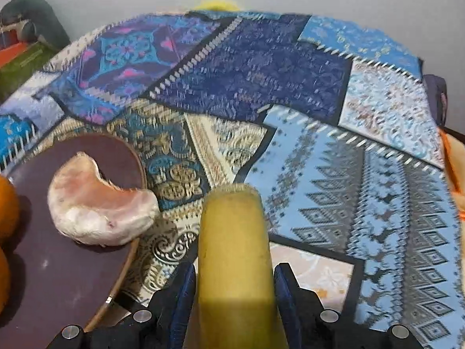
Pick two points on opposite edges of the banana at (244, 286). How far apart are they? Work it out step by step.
Actual size ≈ 3.3 cm
Endpoints: (196, 288), (273, 285)
Size in pixels = √((273 - 196)² + (288 - 285)²) = 77 px
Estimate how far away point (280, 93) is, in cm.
23.4
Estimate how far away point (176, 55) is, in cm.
29.2
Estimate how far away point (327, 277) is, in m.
0.126
